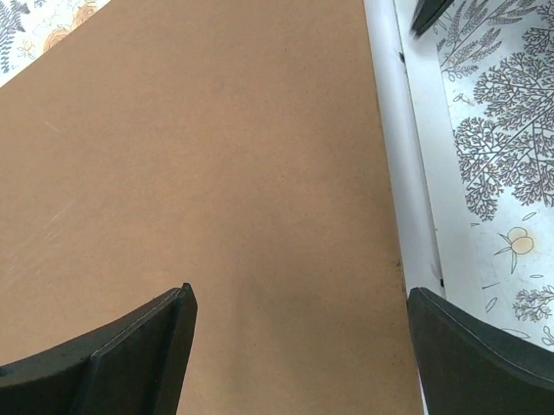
1. Based on this wrist cam shot, is the brown backing board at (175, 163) left of where the TCP is now?
Options: No | Yes
Yes
2. if the hand moves 6 cm straight ahead, does it still fall short of the brown backing board
Options: No | Yes
Yes
